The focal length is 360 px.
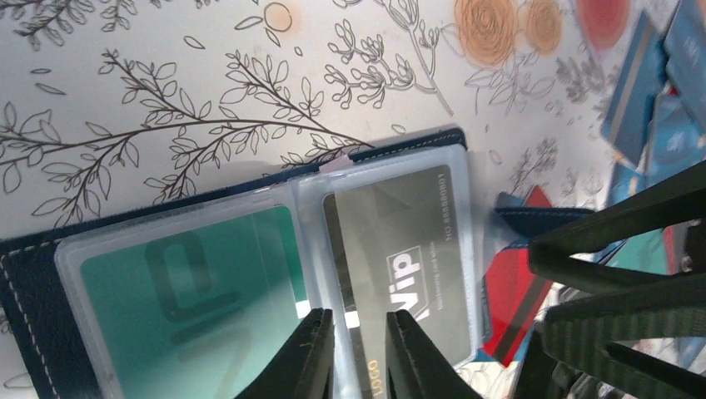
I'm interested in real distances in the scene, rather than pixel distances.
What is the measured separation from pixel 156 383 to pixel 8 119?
0.075m

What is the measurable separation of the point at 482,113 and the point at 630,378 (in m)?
0.111

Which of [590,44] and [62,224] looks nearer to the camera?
[62,224]

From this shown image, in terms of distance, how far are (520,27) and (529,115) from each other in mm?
42

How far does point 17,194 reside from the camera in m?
0.089

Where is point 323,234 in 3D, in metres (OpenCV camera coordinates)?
(-0.010, 0.012, 0.119)

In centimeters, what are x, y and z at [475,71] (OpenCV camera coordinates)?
(5.3, -5.6, 15.8)

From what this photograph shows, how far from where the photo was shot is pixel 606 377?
0.334 feet

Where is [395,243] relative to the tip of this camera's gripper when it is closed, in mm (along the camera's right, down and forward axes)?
(13, -18, 36)

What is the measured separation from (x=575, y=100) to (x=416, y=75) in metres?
0.111

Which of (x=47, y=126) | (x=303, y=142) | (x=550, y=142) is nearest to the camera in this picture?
(x=47, y=126)

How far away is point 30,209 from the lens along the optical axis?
90 mm

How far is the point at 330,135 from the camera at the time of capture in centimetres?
12.8

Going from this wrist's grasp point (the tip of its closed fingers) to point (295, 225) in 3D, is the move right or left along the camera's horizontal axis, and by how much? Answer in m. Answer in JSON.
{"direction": "left", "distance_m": 0.020}

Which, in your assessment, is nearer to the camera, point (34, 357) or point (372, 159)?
point (34, 357)

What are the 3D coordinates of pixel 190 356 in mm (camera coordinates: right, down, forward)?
(-45, 43, 97)

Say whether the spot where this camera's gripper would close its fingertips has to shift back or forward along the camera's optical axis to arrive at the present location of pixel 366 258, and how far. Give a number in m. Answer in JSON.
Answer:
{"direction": "forward", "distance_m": 0.031}

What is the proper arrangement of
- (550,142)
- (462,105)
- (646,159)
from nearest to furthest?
(462,105), (550,142), (646,159)

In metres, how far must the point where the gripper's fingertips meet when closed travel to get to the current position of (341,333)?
0.031

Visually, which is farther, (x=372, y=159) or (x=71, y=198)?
(x=372, y=159)

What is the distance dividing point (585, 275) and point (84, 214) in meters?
0.170

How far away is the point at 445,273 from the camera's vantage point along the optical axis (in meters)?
0.143

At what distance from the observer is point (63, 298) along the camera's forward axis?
0.310 feet

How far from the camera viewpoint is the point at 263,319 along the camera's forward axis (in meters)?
0.106

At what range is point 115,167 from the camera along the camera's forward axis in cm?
9.8

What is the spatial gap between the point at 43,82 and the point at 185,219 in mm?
47

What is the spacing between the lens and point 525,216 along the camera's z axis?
17.3 centimetres
